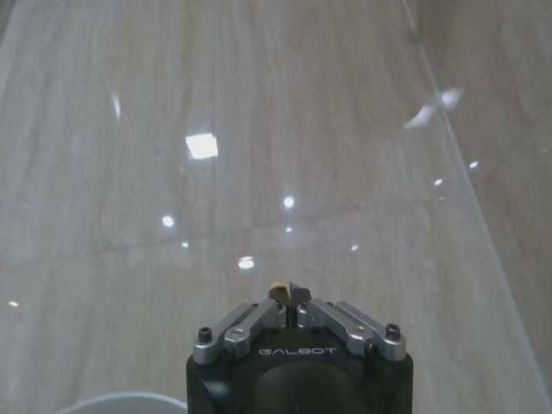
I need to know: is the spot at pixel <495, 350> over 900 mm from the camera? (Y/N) N
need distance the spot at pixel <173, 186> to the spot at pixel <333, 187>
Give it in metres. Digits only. 0.322
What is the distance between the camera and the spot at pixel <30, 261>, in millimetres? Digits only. 542
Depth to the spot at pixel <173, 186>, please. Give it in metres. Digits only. 0.569
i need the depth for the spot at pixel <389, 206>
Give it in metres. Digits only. 0.516
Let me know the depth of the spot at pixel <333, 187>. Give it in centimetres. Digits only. 54.1
